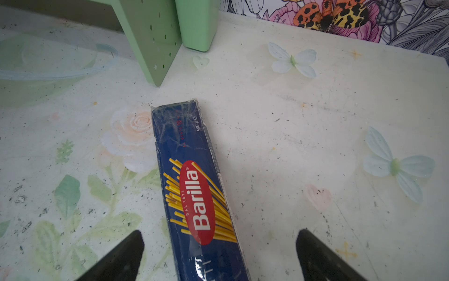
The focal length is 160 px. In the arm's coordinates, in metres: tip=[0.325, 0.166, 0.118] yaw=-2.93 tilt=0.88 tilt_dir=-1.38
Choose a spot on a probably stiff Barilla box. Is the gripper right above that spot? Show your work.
Probably stiff Barilla box: pixel (208, 255)
Where the gripper would land: (216, 232)
Offset right in the picture ≈ -0.008 m
Offset up in the picture ≈ -0.019 m
Picture right, in the arm's axes = (cos(yaw), sin(yaw)) = (cos(-2.93), sin(-2.93)) = (-0.978, -0.210)
Picture up, in the arm's axes = (-sin(yaw), cos(yaw)) = (0.210, -0.978)
Move = offset right × picture right + offset up × picture up = -0.008 × (-0.978, -0.210) + (-0.019) × (0.210, -0.978) = (0.004, 0.020) m
New position = tip + move = (0.325, 0.166) + (0.004, 0.020) = (0.329, 0.186) m
Distance to move = √(0.004² + 0.020²) = 0.02040 m
Lined up (within 0.02 m)? 0.02040 ≥ 0.02, so no
